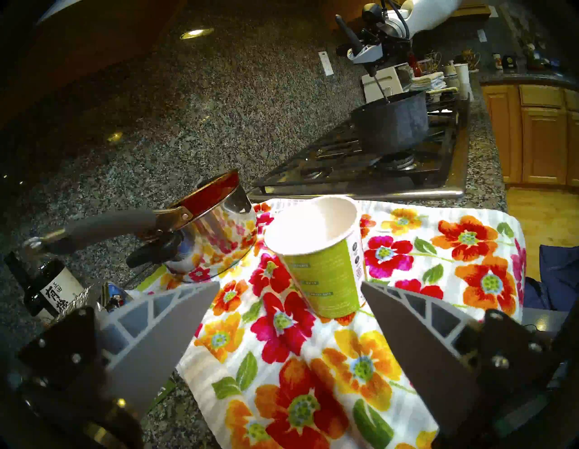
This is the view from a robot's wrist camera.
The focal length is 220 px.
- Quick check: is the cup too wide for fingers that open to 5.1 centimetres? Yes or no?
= Yes
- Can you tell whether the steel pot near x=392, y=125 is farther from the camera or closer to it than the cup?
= farther
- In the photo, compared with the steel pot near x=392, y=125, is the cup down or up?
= down
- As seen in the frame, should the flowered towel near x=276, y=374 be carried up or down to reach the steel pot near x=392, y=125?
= up
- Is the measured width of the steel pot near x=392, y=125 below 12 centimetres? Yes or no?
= Yes
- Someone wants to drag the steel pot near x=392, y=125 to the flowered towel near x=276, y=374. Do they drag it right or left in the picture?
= left
